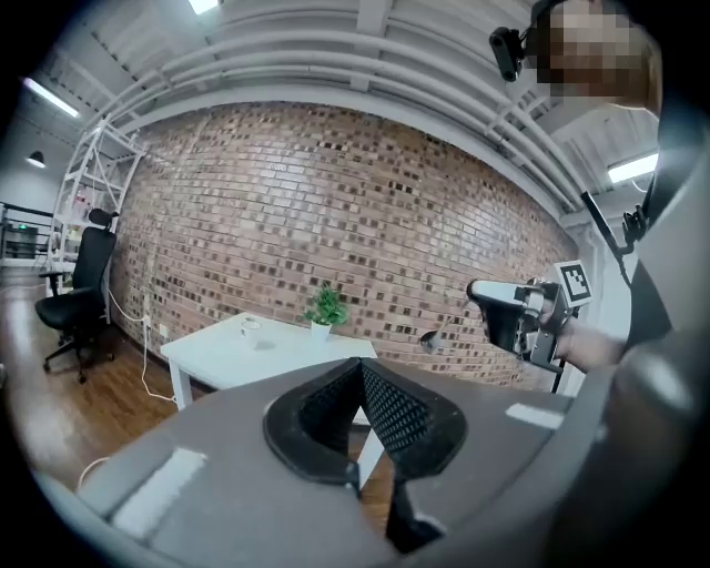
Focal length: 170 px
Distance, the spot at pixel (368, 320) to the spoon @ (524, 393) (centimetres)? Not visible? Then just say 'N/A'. N/A
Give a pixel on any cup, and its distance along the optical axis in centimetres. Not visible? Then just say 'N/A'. (252, 325), 57.0 cm
